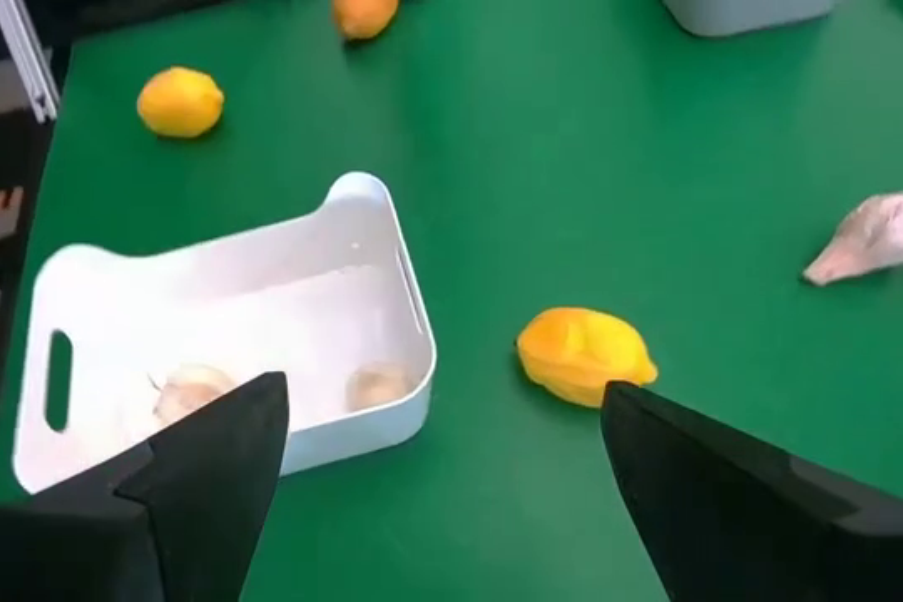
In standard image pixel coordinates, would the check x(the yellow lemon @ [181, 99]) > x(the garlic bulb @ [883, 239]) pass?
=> no
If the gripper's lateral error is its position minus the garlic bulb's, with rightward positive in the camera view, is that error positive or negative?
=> negative
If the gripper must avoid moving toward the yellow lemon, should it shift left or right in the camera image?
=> right
